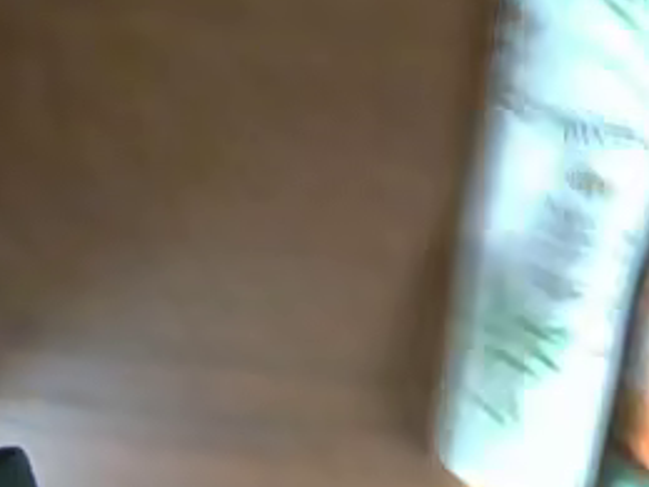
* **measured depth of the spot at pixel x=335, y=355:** 303 mm
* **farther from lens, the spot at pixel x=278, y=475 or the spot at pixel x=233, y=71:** The spot at pixel x=278, y=475
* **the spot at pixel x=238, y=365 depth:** 311 mm
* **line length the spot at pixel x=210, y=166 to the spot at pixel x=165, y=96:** 28 mm
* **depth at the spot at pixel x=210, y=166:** 291 mm
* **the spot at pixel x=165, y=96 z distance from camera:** 286 mm
